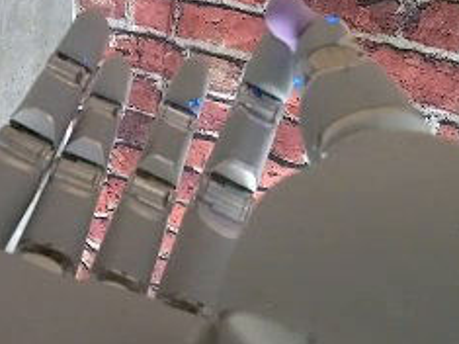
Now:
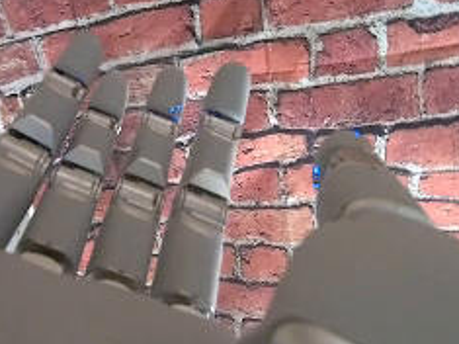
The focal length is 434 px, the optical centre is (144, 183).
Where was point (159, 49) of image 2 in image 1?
[235, 49]
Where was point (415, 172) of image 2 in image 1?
hidden
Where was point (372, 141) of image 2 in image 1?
hidden
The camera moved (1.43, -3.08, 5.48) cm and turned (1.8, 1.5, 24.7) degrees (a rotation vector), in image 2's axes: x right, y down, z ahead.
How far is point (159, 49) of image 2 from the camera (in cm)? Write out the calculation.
In image 1: (235, 49)
Lens distortion: small, but non-square pixels can throw off triangulation
Estimated depth ≈ 66.3 cm
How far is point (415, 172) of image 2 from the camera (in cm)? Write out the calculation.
In image 1: hidden, so can't triangulate
Estimated depth ≈ 62.8 cm
